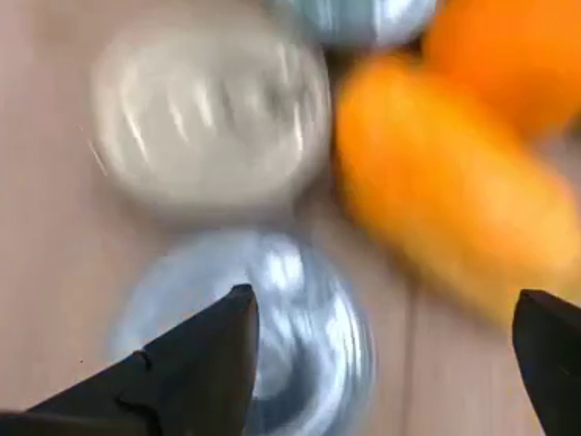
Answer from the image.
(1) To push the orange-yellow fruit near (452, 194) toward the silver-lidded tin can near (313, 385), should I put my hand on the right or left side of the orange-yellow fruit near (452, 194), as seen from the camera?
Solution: Right
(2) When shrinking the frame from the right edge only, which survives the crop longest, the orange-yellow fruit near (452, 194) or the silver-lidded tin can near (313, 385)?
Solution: The silver-lidded tin can
